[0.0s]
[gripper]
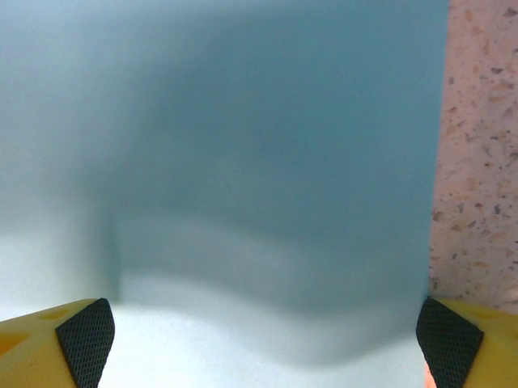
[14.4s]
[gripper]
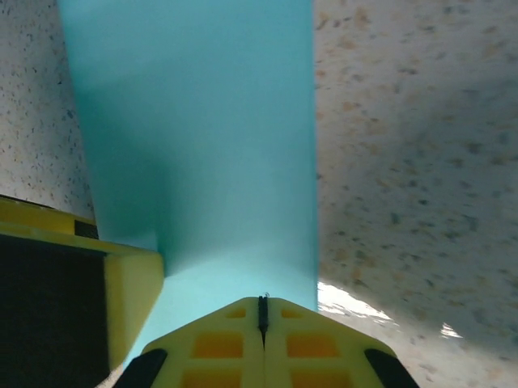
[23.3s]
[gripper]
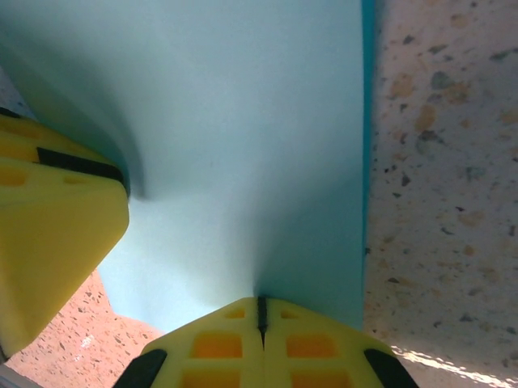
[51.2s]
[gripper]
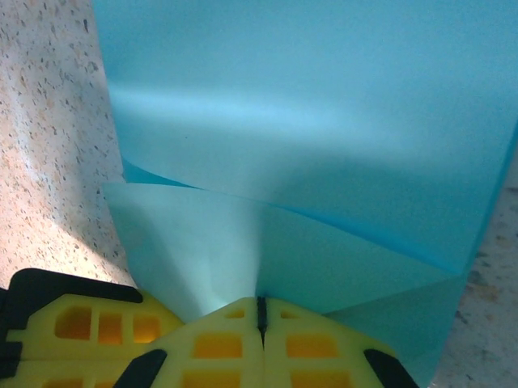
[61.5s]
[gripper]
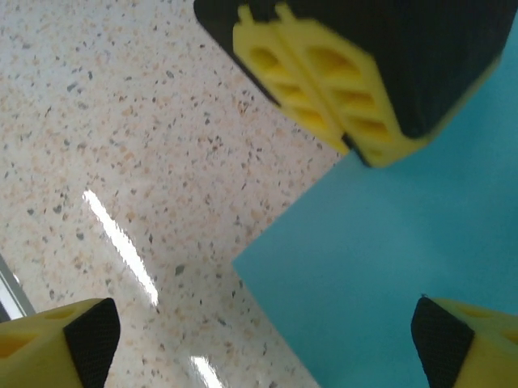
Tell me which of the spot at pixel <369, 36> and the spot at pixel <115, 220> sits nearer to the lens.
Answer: spot at pixel <369, 36>
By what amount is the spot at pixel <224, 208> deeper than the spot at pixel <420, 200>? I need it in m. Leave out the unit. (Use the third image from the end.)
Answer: 0.021
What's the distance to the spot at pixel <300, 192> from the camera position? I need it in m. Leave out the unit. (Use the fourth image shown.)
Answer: 0.075
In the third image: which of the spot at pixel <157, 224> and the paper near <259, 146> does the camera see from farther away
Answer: spot at pixel <157, 224>
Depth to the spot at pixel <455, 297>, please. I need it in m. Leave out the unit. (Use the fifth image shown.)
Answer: 0.119
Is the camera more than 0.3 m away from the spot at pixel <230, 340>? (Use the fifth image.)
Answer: no
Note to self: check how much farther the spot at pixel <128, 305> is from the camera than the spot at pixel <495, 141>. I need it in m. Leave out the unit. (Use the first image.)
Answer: 0.026
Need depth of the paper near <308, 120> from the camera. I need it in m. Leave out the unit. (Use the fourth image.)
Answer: 0.068
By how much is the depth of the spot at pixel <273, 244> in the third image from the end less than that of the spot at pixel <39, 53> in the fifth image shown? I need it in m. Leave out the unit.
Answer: 0.071
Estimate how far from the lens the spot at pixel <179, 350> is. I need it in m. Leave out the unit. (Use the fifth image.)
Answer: 0.134
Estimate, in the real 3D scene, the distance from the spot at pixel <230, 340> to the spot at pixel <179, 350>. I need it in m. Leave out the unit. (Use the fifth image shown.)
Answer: 0.022
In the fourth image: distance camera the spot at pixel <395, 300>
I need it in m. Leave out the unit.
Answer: 0.071
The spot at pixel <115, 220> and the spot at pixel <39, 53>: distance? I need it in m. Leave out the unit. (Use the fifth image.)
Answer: 0.091
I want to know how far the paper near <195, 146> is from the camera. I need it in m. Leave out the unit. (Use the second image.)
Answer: 0.122
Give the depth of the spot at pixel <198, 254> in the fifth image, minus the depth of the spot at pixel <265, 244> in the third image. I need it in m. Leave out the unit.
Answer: 0.056
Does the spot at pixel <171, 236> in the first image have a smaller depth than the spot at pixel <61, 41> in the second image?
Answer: yes
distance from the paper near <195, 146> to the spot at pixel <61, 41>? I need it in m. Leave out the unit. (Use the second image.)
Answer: 0.091
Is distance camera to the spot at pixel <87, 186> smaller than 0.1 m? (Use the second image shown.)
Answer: no
